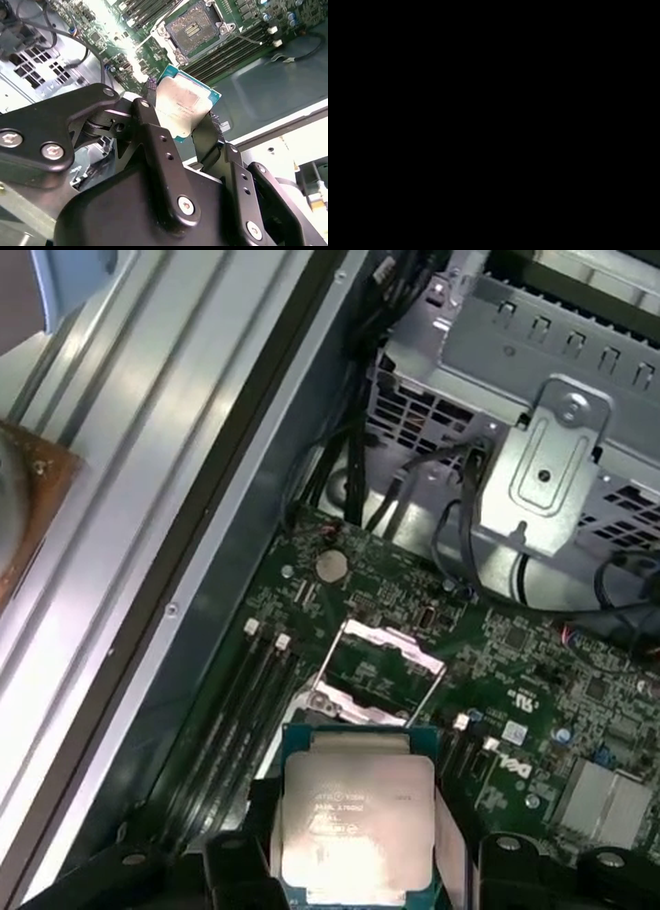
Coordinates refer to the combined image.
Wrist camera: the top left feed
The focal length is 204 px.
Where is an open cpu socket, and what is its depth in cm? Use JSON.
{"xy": [196, 26], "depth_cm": 28.0}
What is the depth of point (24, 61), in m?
0.275
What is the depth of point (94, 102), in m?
0.093
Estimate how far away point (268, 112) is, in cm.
21.9
